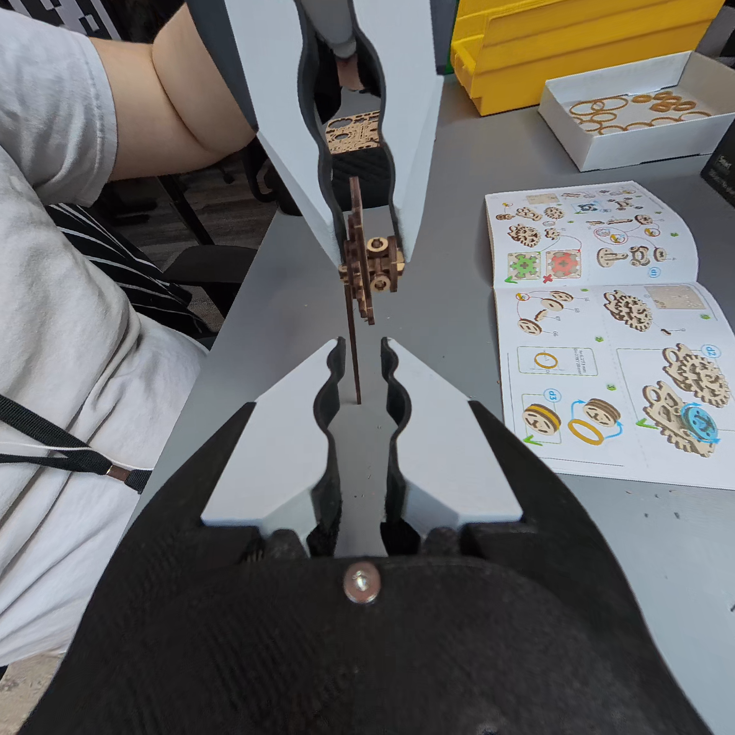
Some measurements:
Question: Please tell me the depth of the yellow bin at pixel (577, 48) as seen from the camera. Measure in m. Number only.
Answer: 0.397

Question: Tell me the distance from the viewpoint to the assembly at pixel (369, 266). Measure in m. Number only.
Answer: 0.133

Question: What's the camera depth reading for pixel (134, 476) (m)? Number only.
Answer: 0.251

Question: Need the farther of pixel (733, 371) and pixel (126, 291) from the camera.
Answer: pixel (126, 291)

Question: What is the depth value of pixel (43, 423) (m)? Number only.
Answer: 0.215

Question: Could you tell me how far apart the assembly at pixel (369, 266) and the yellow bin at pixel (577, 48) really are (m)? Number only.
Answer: 0.527

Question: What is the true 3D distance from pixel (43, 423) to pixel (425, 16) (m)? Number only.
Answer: 0.311

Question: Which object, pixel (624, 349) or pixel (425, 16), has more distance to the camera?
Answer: pixel (624, 349)

